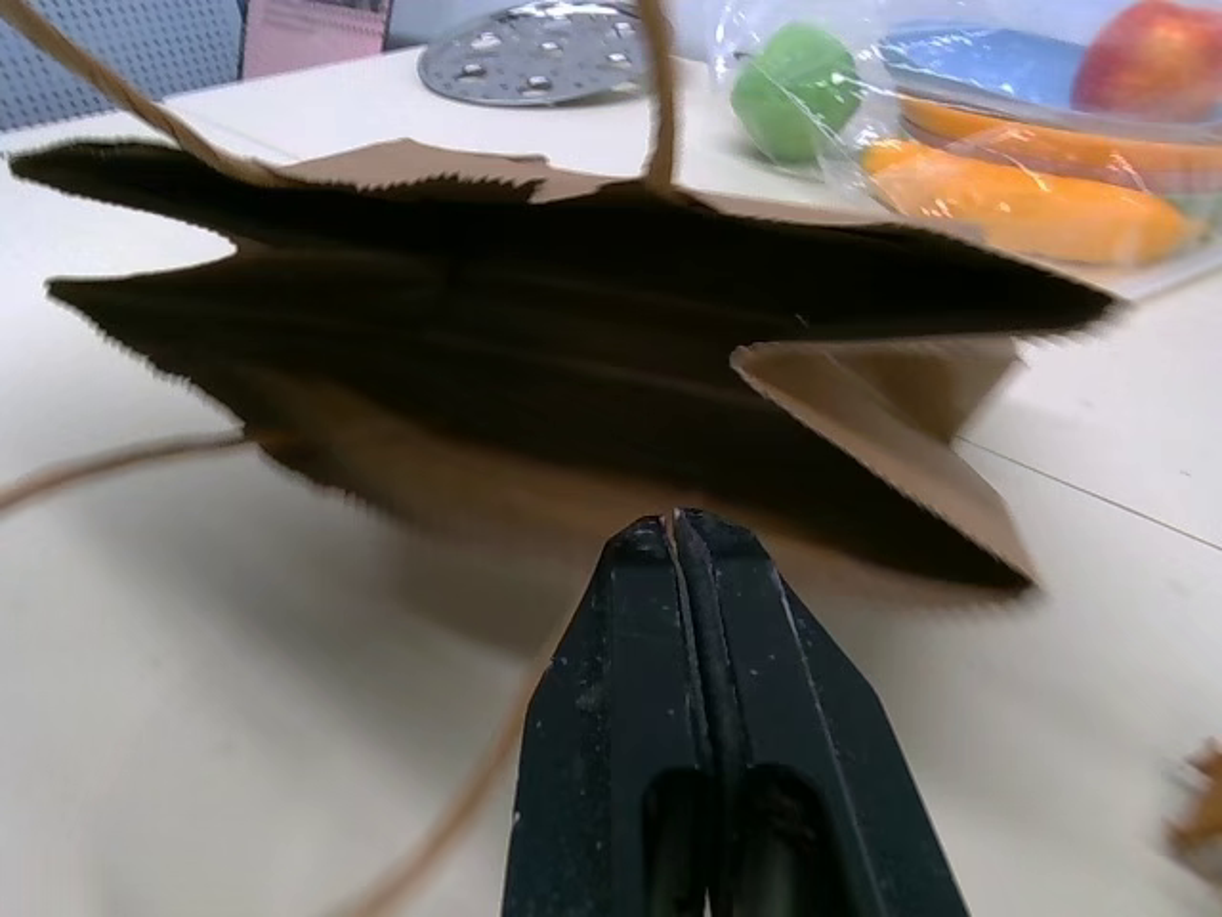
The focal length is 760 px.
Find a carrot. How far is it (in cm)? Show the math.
Location: (1037, 214)
Opposite edges: (871, 176), (1182, 244)
Size in pixels = √((1182 − 871)² + (244 − 176)²) = 318 px
Actual size ≈ 15.0 cm
Depth = focal length × actual size ÷ size in pixels = 760 × 15.0 ÷ 318 = 35.8 cm
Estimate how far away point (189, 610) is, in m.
0.193
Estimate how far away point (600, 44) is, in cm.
59.7
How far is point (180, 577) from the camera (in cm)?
20.0
